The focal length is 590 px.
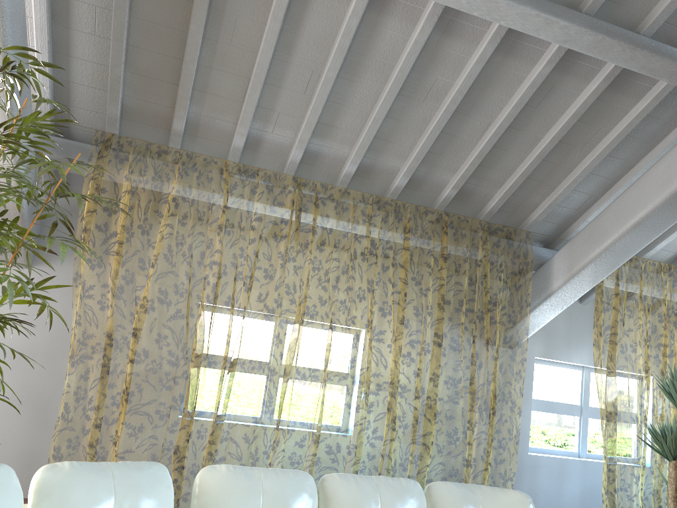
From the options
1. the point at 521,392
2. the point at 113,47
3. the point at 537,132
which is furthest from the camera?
the point at 521,392

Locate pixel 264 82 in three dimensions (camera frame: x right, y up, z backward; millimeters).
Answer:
(-488, 1126, -3848)

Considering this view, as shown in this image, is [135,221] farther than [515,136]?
Yes

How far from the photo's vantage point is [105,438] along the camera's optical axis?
935 cm

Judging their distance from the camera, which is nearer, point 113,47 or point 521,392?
point 113,47

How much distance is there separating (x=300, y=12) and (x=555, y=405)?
15.0 ft

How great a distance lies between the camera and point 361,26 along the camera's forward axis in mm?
3536

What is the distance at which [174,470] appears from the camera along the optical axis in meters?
13.0

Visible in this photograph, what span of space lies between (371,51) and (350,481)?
2.56 metres

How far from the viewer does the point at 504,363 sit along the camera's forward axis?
10.2 meters

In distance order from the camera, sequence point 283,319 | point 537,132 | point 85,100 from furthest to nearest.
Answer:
1. point 283,319
2. point 537,132
3. point 85,100

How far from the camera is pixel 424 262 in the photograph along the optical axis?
34.0ft

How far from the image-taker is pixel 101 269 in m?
10.0

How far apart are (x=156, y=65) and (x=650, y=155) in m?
3.60

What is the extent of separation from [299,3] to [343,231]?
279 inches

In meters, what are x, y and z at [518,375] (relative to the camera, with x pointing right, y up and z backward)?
(2.99, -2.01, -9.73)

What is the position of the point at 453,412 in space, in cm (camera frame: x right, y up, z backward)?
(191, -262, -970)

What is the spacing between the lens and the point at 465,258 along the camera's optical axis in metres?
10.3

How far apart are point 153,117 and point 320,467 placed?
6.66 m

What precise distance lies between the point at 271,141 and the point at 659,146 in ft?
9.42

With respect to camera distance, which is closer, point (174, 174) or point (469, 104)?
point (469, 104)

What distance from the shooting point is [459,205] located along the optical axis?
4876mm

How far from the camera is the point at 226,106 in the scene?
3996 millimetres
